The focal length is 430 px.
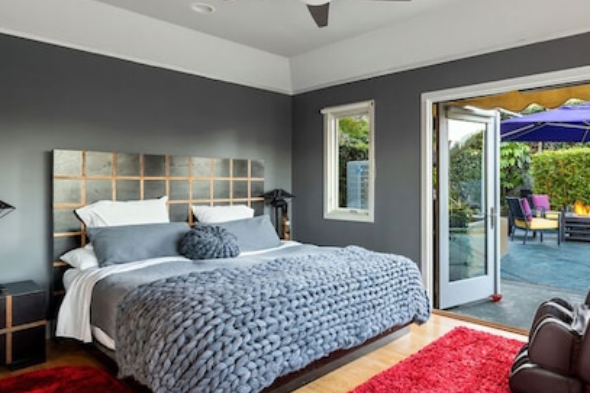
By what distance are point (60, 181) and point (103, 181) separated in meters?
0.32

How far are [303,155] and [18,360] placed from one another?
332cm

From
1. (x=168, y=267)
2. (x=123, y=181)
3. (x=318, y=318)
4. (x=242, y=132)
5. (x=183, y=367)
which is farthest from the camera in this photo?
(x=242, y=132)

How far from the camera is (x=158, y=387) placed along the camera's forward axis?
2090 millimetres

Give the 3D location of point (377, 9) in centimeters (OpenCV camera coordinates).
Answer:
(73, -164, 363)

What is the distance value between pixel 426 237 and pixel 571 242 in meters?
5.23

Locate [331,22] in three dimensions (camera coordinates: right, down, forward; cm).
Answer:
(36, -165, 398)

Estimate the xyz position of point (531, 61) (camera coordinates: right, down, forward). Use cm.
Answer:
(194, -111, 324)

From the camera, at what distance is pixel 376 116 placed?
4.47 metres

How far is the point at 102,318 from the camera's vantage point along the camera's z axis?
2849 mm

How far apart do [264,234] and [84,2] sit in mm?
2437

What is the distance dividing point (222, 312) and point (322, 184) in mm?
3090

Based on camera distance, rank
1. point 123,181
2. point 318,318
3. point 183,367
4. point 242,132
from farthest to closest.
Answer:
point 242,132 → point 123,181 → point 318,318 → point 183,367

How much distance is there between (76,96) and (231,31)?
4.95 ft

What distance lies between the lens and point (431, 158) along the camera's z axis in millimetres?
4017

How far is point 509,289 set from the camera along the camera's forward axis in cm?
475

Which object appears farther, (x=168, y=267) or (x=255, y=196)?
(x=255, y=196)

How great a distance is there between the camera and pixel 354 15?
3.79m

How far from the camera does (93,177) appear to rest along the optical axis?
395cm

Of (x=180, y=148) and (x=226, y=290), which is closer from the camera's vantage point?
(x=226, y=290)

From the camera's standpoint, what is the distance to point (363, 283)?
2848mm

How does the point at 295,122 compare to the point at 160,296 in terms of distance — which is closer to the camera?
the point at 160,296

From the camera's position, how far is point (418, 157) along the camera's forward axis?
4100mm
